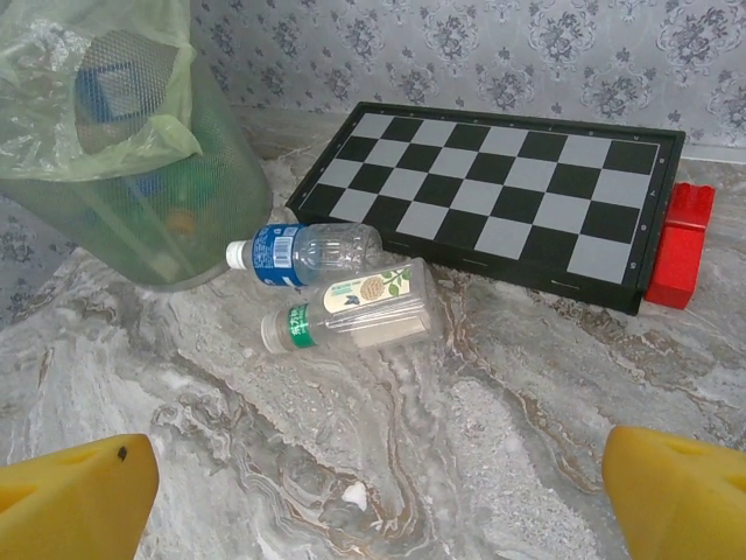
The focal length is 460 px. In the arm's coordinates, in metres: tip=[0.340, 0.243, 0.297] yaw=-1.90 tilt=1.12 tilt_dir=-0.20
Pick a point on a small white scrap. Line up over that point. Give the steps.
Small white scrap: pixel (356, 495)
Where the gripper would land: below the image
Error right in the image ≈ -0.093 m
Error up in the image ≈ 0.056 m
Image right, in the arm's axes = (cos(yaw), sin(yaw)) = (cos(-1.90), sin(-1.90)) = (-0.323, -0.946)
Image up, in the arm's axes = (-sin(yaw), cos(yaw)) = (0.946, -0.323)
Move = error right × image right + error up × image up = -0.093 × (-0.323, -0.946) + 0.056 × (0.946, -0.323) = (0.083, 0.070) m
Goal = tip + move = (0.340, 0.243) + (0.083, 0.070) = (0.423, 0.313) m
Distance to move = √(0.083² + 0.070²) = 0.109 m
Already lined up (within 0.02 m)? 0.109 ≥ 0.02, so no
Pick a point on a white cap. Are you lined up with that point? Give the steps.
White cap: pixel (271, 338)
Where the gripper would land: below the image
Error right in the image ≈ -0.164 m
Error up in the image ≈ 0.186 m
Image right, in the arm's axes = (cos(yaw), sin(yaw)) = (cos(-1.90), sin(-1.90)) = (-0.323, -0.946)
Image up, in the arm's axes = (-sin(yaw), cos(yaw)) = (0.946, -0.323)
Move = error right × image right + error up × image up = -0.164 × (-0.323, -0.946) + 0.186 × (0.946, -0.323) = (0.229, 0.095) m
Goal = tip + move = (0.340, 0.243) + (0.229, 0.095) = (0.569, 0.338) m
Distance to move = √(0.229² + 0.095²) = 0.248 m
Lined up (within 0.02 m)? 0.248 ≥ 0.02, so no
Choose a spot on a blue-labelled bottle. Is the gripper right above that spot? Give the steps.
Blue-labelled bottle: pixel (288, 253)
Where the gripper would land: below the image
Error right in the image ≈ -0.142 m
Error up in the image ≈ 0.260 m
Image right, in the arm's axes = (cos(yaw), sin(yaw)) = (cos(-1.90), sin(-1.90)) = (-0.323, -0.946)
Image up, in the arm's axes = (-sin(yaw), cos(yaw)) = (0.946, -0.323)
Move = error right × image right + error up × image up = -0.142 × (-0.323, -0.946) + 0.260 × (0.946, -0.323) = (0.292, 0.050) m
Goal = tip + move = (0.340, 0.243) + (0.292, 0.050) = (0.632, 0.293) m
Distance to move = √(0.292² + 0.050²) = 0.296 m
Lined up (within 0.02 m)? 0.296 ≥ 0.02, so no
